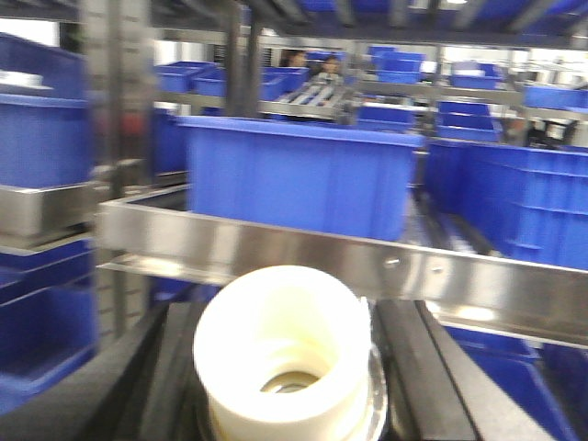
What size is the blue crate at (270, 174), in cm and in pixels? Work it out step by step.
Actual size: about 32.0 cm
Endpoints: (189, 167), (406, 188)
Size in pixels = sqrt((406 - 189)^2 + (188 - 167)^2) = 218 px
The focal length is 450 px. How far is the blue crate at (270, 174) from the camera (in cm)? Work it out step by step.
Distance = focal length * actual size / size in pixels = 450 * 32.0 / 218 = 66.1 cm
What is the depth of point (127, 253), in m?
0.73
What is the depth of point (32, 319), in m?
1.30
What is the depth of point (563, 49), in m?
1.14
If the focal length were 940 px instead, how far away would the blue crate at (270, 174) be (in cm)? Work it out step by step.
Distance = focal length * actual size / size in pixels = 940 * 32.0 / 218 = 138.0 cm
